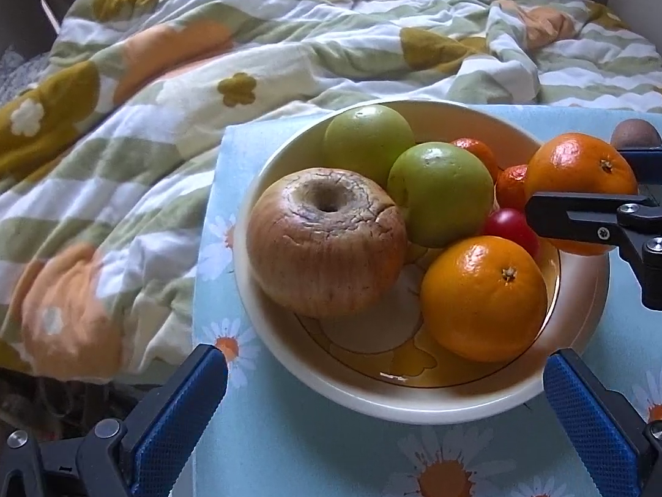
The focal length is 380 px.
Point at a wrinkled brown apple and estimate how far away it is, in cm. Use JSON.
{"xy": [326, 240], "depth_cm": 14.2}
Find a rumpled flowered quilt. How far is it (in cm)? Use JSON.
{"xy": [207, 112], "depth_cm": 53.6}
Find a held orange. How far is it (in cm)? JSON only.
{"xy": [580, 173], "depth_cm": 14.2}
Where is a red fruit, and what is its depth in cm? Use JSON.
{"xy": [513, 228], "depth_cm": 19.4}
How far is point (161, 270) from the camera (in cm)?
39.3
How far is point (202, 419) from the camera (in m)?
0.086
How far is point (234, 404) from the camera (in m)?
0.169
